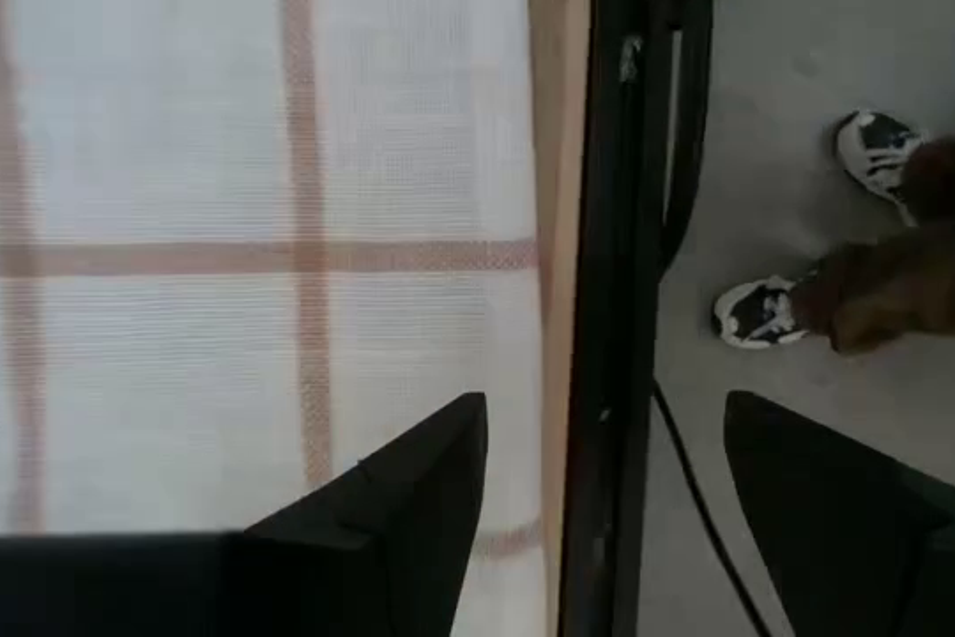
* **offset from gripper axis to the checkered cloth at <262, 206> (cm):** left by 7.2, up by 3.8
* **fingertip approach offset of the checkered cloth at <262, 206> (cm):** 2.3
